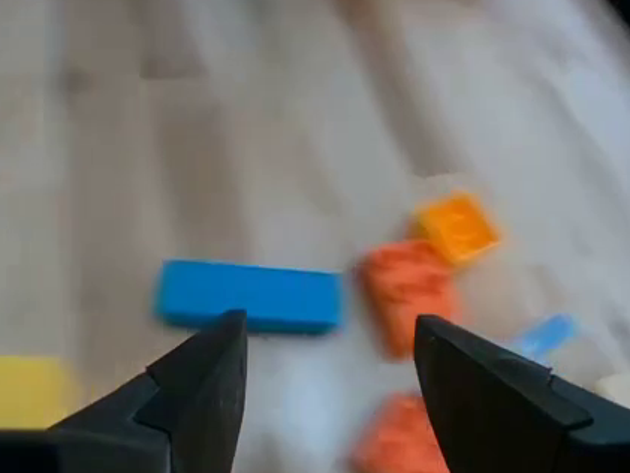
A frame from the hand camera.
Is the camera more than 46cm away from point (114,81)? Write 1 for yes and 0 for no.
0
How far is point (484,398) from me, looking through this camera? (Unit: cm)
7.7cm or so.
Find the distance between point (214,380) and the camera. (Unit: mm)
Around 73mm.
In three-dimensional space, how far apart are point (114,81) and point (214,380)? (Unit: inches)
Best guess: 9.1in.
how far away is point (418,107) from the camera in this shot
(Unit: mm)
Looks like 295mm.
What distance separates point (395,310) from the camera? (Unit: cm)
That's 20.6cm.
